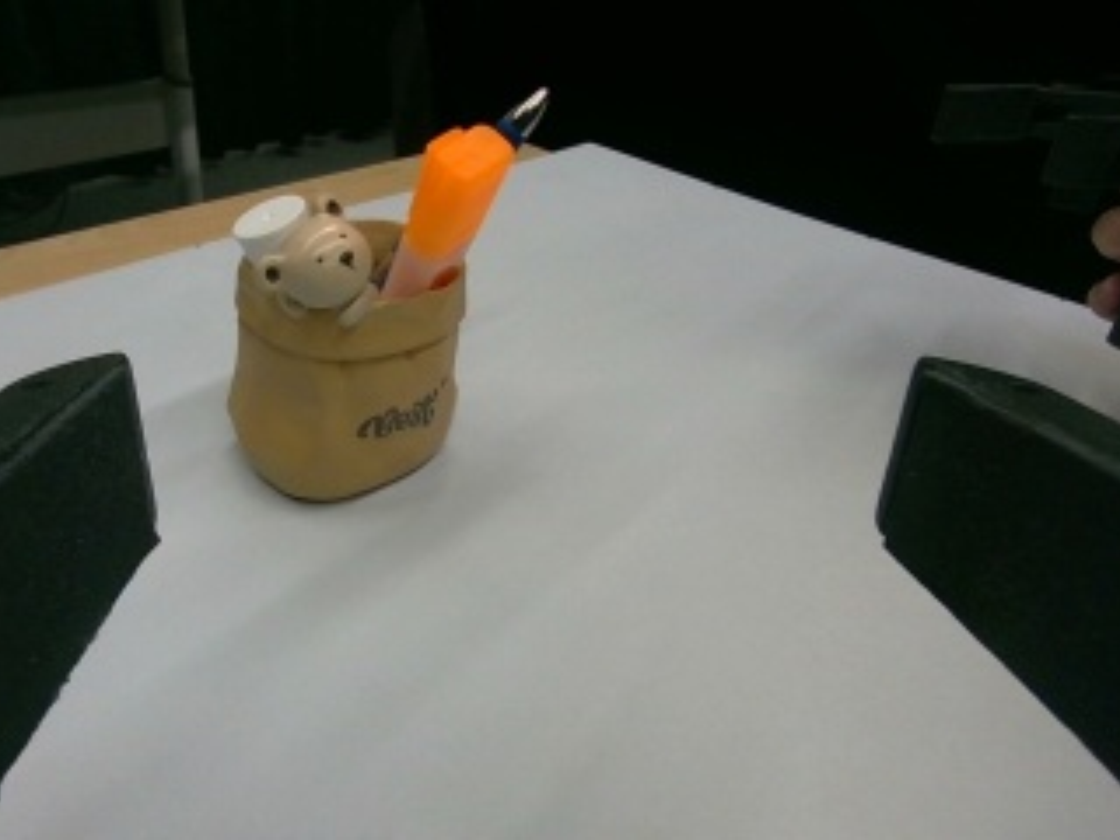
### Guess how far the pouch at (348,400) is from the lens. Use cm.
I'd say 24.8 cm.

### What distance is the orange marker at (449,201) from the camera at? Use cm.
That's 21.5 cm.

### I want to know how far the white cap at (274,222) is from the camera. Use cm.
Roughly 23.4 cm from the viewpoint.

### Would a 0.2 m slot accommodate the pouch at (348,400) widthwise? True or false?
True.

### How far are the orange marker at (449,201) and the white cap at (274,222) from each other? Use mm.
Best guess: 58 mm.

